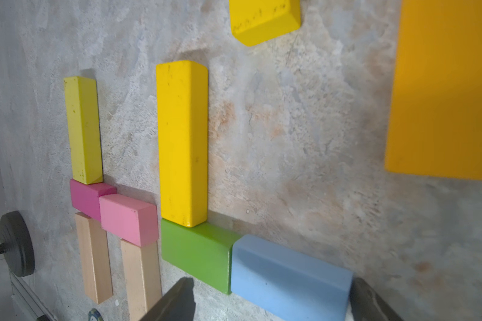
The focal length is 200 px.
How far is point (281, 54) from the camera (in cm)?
10.2
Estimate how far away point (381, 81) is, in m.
0.08
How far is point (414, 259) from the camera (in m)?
0.08
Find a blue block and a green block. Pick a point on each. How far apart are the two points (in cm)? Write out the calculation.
Blue block: at (293, 284), depth: about 9.7 cm
Green block: at (196, 248), depth: about 12.8 cm
Offset in the image plane: about 5.7 cm
Depth offset = 12.8 - 9.7 = 3.1 cm
Straight-line distance = sqrt(offset in the image plane^2 + depth offset^2) = sqrt(5.7^2 + 3.1^2) = 6.5 cm
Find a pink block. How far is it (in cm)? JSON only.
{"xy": [129, 216], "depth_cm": 16.2}
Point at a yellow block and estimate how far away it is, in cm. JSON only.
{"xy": [465, 18], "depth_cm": 6.1}
